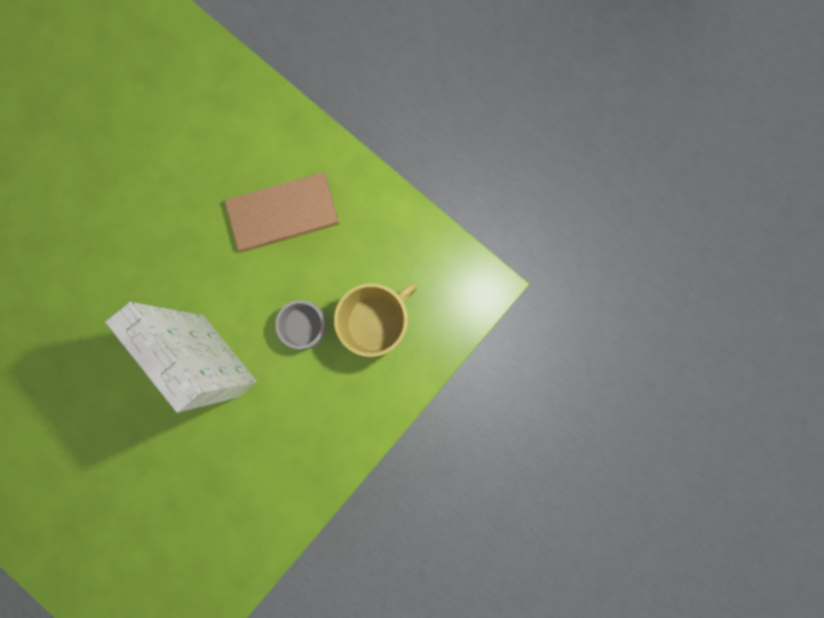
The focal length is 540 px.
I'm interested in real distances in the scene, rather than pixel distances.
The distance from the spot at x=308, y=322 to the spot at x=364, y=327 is 3.4 inches.
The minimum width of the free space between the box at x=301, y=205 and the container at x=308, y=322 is 4.0 inches.
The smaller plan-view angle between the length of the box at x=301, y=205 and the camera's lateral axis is 16°.
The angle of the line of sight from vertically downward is 5°.
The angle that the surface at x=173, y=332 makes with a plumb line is 0°.
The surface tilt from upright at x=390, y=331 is 90°.
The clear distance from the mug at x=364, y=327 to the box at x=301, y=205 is 4.6 inches.
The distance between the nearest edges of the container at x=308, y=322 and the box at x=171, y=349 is 3.0 inches.
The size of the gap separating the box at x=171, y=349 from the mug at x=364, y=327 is 6.0 inches.
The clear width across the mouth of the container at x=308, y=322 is 2.5 inches.
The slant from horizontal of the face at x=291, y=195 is 0°.
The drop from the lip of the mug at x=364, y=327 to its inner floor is 3.6 inches.
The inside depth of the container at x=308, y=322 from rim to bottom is 1.6 inches.
